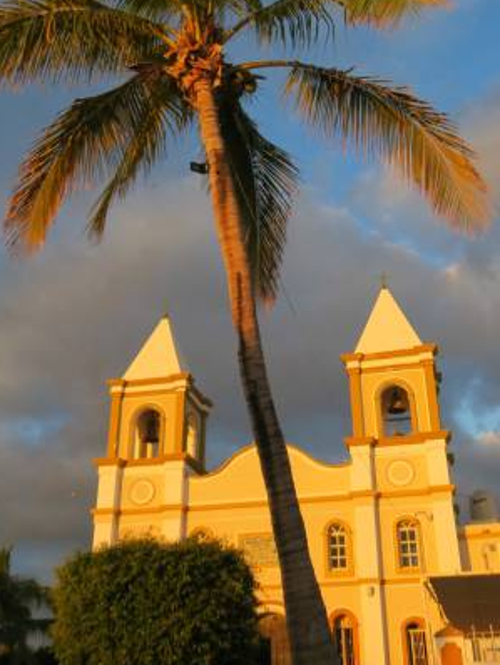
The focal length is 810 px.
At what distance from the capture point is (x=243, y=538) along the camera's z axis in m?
28.9

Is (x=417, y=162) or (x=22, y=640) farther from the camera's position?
(x=22, y=640)

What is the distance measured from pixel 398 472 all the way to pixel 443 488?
5.60 ft

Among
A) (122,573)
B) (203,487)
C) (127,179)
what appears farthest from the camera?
(203,487)

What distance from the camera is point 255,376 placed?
8534 mm

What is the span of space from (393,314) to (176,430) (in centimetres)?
946

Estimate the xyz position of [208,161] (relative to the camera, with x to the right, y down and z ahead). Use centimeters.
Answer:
(-51, -209, 972)

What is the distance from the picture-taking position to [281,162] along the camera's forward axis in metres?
11.2

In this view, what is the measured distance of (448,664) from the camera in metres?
14.9

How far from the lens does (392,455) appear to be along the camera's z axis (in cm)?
2842

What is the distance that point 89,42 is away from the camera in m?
9.84

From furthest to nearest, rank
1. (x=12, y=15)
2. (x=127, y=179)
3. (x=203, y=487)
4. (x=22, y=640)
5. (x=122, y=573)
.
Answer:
(x=22, y=640) > (x=203, y=487) > (x=122, y=573) > (x=127, y=179) > (x=12, y=15)

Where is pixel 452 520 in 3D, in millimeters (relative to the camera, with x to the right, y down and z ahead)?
(6614, 6139, 26679)

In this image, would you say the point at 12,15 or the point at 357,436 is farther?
the point at 357,436

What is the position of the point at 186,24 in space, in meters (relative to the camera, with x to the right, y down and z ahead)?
(-0.80, -3.87, 9.95)

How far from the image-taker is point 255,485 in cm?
2954

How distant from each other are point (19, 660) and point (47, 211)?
34.3 m

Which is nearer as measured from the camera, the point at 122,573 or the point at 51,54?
the point at 51,54

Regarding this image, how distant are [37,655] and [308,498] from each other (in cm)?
2024

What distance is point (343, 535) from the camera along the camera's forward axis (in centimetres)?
2804

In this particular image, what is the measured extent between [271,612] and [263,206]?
19339 millimetres

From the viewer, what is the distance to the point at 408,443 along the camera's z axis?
28.4 m

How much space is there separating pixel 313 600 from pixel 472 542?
2101cm
